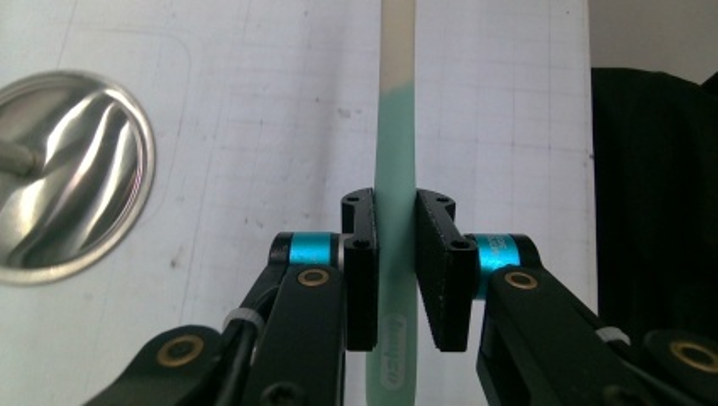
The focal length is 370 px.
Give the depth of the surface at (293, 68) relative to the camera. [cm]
Approximately 25.4 cm.

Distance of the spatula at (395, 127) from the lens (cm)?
Approximately 10.4 cm.

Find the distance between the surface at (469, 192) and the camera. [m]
Approximately 0.232 m.

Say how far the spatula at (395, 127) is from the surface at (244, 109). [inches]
Approximately 6.9 in.

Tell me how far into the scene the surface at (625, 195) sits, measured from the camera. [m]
Approximately 0.319 m.

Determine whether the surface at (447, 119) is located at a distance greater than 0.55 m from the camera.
Nope.

